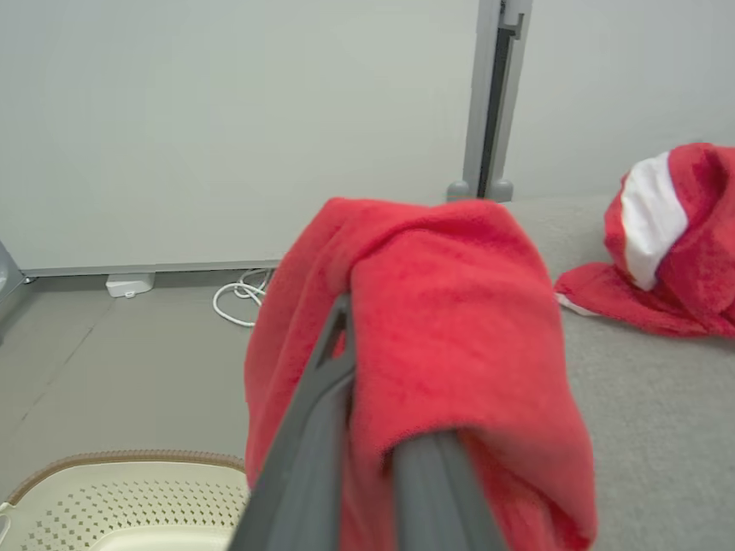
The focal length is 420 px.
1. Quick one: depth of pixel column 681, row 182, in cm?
24.8 centimetres from the camera.
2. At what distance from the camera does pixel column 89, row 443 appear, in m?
About 0.641 metres from the camera.
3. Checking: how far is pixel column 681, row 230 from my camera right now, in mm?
About 241 millimetres.
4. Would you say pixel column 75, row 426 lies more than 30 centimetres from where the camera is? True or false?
True
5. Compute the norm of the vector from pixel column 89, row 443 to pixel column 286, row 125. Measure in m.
Estimated: 0.598 metres.
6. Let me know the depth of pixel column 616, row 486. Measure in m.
Roughly 0.209 metres.
